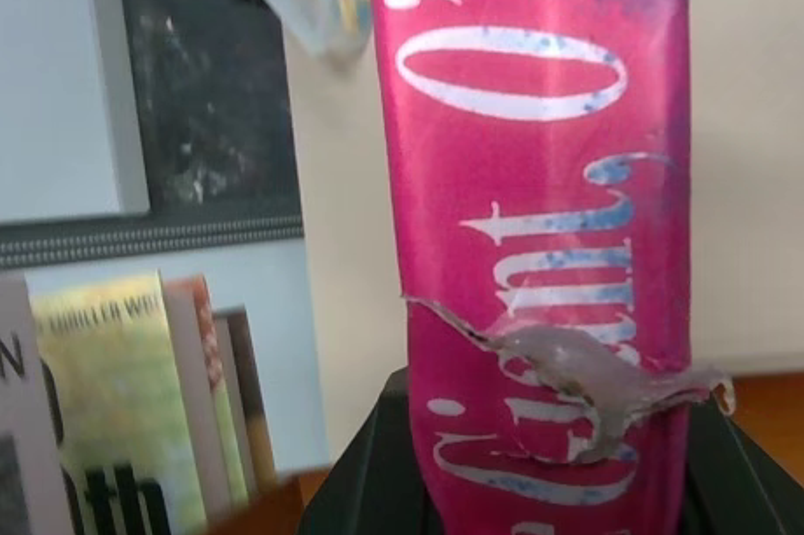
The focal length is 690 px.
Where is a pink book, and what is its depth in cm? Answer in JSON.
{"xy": [532, 44], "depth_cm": 5.7}
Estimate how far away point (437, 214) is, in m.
0.059
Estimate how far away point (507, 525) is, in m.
0.061
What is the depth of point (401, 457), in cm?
6.9
